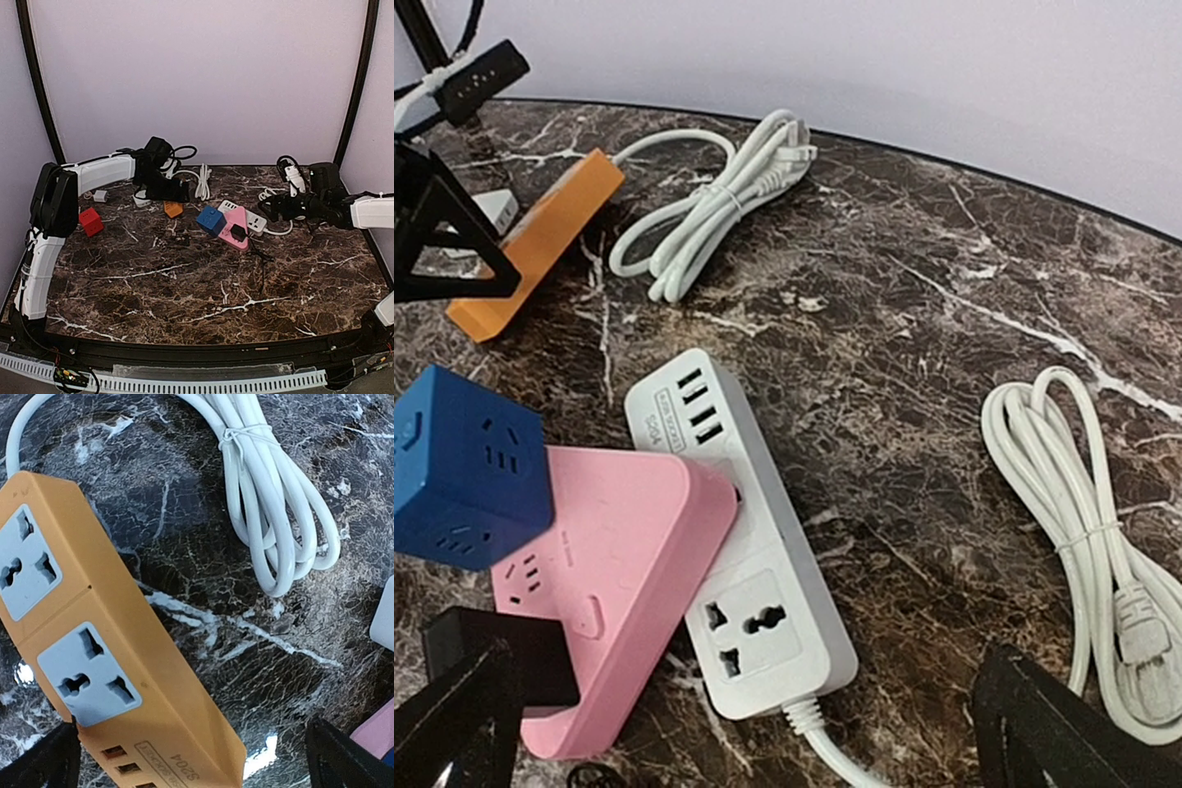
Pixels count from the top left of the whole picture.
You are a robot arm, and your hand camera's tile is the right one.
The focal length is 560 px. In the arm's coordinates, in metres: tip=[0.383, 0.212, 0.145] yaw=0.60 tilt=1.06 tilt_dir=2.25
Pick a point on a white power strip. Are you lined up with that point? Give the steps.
White power strip: pixel (738, 544)
Going straight down, the gripper lands at: (795, 708)
Gap right in the image ≈ -0.018 m
Gap up in the image ≈ 0.062 m
Image right, in the arm's axes = (cos(yaw), sin(yaw)) = (cos(0.60), sin(0.60)) = (0.825, 0.565)
Image up, in the arm's axes = (-sin(yaw), cos(yaw)) = (-0.565, 0.825)
Move = gap right × image right + gap up × image up = -0.018 × (0.825, 0.565) + 0.062 × (-0.565, 0.825) = (-0.050, 0.041) m
New position = tip + move = (0.383, 0.212) + (-0.050, 0.041) = (0.333, 0.253) m
Length of the move = √((-0.050)² + 0.041²) = 0.065 m
Lined up (within 0.02 m)? 0.065 ≥ 0.02, so no
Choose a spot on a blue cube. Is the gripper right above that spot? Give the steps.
Blue cube: pixel (454, 469)
Going straight down, the gripper lands at: (795, 708)
Gap right in the image ≈ -0.114 m
Gap up in the image ≈ 0.072 m
Image right, in the arm's axes = (cos(yaw), sin(yaw)) = (cos(0.60), sin(0.60)) = (0.825, 0.565)
Image up, in the arm's axes = (-sin(yaw), cos(yaw)) = (-0.565, 0.825)
Move = gap right × image right + gap up × image up = -0.114 × (0.825, 0.565) + 0.072 × (-0.565, 0.825) = (-0.135, -0.005) m
New position = tip + move = (0.383, 0.212) + (-0.135, -0.005) = (0.248, 0.207) m
Length of the move = √((-0.135)² + (-0.005)²) = 0.135 m
Lined up (within 0.02 m)? 0.135 ≥ 0.02, so no
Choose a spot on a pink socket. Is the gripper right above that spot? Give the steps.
Pink socket: pixel (624, 560)
Going straight down, the gripper lands at: (795, 708)
Gap right in the image ≈ -0.056 m
Gap up in the image ≈ 0.051 m
Image right, in the arm's axes = (cos(yaw), sin(yaw)) = (cos(0.60), sin(0.60)) = (0.825, 0.565)
Image up, in the arm's axes = (-sin(yaw), cos(yaw)) = (-0.565, 0.825)
Move = gap right × image right + gap up × image up = -0.056 × (0.825, 0.565) + 0.051 × (-0.565, 0.825) = (-0.075, 0.010) m
New position = tip + move = (0.383, 0.212) + (-0.075, 0.010) = (0.308, 0.222) m
Length of the move = √((-0.075)² + 0.010²) = 0.076 m
Lined up (within 0.02 m)? 0.076 ≥ 0.02, so no
